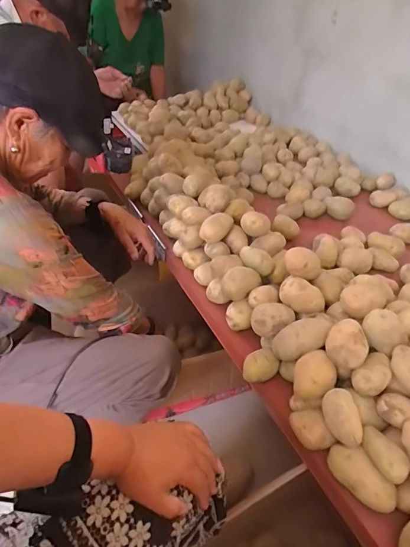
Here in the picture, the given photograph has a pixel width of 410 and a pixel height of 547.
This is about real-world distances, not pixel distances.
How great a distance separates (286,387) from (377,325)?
7.04 inches

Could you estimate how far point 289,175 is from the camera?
1.14 m

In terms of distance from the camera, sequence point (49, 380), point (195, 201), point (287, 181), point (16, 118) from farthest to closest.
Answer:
point (287, 181) > point (195, 201) > point (49, 380) > point (16, 118)

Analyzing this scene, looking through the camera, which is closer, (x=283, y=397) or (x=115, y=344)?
(x=283, y=397)

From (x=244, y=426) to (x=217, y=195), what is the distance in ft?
2.00

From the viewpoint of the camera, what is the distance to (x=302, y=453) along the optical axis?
59.5cm

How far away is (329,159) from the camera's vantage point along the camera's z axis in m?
1.27

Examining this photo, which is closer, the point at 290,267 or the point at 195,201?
the point at 290,267

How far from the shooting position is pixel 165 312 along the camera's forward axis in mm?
1355

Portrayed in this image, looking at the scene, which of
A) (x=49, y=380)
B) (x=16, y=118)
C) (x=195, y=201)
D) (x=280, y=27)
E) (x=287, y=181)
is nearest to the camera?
(x=16, y=118)

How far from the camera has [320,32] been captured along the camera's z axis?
122.7cm

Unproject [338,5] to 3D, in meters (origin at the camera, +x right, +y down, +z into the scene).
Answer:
(0.401, -0.808, 1.143)

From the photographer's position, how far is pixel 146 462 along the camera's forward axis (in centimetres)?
44.6

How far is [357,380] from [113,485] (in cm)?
36.6

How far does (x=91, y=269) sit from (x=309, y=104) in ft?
4.00

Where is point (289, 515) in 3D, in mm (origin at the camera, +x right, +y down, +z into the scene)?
(183, 523, 819)

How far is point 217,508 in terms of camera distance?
0.55m

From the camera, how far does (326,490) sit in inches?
22.39

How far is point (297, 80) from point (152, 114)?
56.4 centimetres

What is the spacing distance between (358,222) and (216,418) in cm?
72.9

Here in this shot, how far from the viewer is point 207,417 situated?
1038mm

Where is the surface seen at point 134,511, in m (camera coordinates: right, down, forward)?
(-0.081, 0.274, 0.436)
